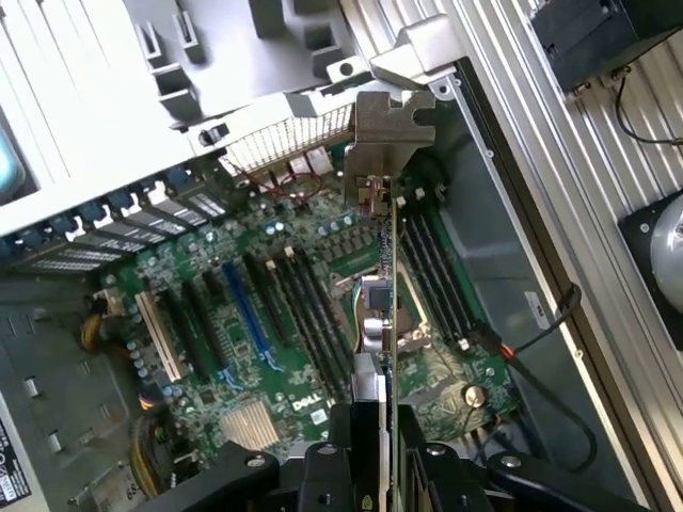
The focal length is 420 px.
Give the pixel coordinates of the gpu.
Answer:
[392,268]

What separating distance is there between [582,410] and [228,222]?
1.069 feet

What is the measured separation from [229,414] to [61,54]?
1.312ft

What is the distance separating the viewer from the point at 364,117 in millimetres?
128

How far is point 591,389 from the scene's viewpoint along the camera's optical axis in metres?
0.260

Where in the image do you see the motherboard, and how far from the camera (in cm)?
[268, 309], 38.8 cm

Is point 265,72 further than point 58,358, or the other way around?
point 265,72

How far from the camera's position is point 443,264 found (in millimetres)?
408

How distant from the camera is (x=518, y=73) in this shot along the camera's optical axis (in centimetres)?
44.6

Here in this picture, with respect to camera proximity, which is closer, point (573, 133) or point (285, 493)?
point (285, 493)

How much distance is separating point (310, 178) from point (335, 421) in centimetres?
30.2

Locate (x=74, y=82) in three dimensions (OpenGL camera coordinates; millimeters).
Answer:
(-271, 182, -423)

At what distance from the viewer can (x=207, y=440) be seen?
15.26 inches

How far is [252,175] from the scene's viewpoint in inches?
14.94

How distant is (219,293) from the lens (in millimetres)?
395

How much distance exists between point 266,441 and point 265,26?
1.308ft

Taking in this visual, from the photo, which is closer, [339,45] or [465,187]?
[465,187]

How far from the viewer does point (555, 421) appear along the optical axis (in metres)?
0.340

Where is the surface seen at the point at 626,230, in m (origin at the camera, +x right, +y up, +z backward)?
(0.305, 0.032, -0.442)
